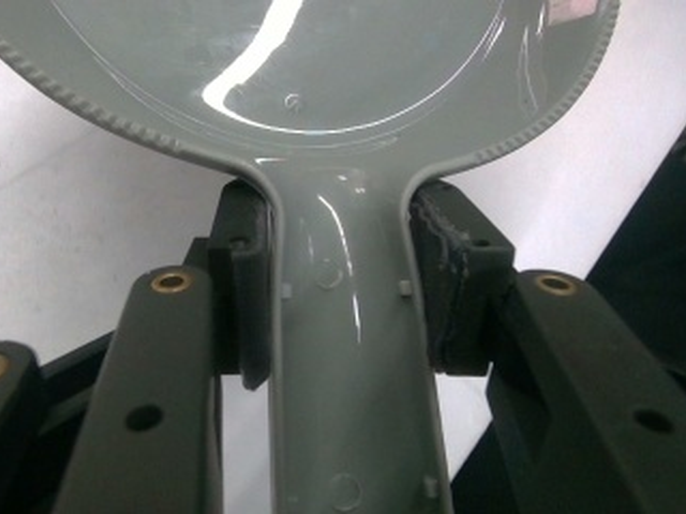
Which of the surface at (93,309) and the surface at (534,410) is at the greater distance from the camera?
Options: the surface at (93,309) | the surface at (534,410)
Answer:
the surface at (93,309)
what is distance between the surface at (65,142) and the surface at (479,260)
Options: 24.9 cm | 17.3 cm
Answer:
17.3 cm
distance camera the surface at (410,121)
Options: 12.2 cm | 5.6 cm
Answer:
12.2 cm
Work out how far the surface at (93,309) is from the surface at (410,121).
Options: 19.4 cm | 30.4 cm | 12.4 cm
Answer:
12.4 cm
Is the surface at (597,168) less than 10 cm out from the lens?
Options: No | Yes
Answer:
No
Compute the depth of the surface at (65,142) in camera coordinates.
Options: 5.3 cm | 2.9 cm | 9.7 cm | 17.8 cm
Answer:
17.8 cm
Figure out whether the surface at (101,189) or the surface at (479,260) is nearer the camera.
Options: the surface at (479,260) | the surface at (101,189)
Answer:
the surface at (479,260)
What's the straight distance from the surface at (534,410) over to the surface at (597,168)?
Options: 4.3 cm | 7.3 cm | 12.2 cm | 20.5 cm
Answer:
20.5 cm
